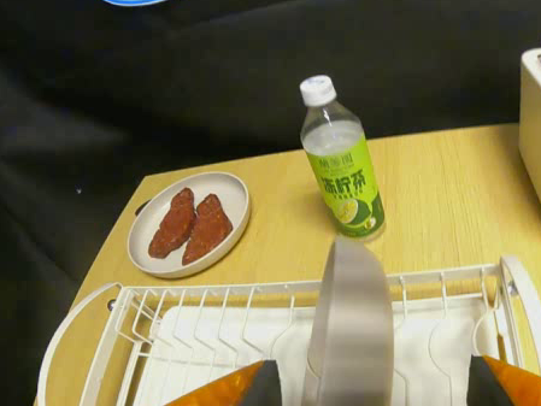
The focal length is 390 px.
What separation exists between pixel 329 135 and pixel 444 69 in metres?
0.29

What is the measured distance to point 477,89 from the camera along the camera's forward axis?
0.52 metres

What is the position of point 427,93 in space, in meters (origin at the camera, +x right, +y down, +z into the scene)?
(0.226, -0.192, 0.536)

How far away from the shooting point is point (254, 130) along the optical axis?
0.63 m

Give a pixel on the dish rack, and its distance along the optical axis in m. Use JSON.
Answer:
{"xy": [110, 341], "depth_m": 0.366}

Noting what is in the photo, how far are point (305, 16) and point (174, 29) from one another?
19.2 cm

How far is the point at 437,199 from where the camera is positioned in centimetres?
44.7

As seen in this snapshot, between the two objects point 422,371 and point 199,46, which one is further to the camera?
point 199,46

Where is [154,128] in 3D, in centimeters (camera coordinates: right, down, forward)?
(-20.9, -14.7, 66.8)

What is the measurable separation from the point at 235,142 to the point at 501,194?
427mm

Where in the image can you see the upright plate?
(347, 376)

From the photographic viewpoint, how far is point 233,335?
38.5cm

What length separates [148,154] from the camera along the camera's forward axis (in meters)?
0.72

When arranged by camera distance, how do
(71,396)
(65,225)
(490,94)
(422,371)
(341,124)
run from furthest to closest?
(65,225), (490,94), (71,396), (341,124), (422,371)

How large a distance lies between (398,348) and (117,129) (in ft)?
2.04

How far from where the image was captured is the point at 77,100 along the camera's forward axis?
63.0 centimetres

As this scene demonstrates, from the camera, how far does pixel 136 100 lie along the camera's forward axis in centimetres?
61.9

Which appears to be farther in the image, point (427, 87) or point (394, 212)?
point (427, 87)

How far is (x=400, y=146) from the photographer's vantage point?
554 millimetres
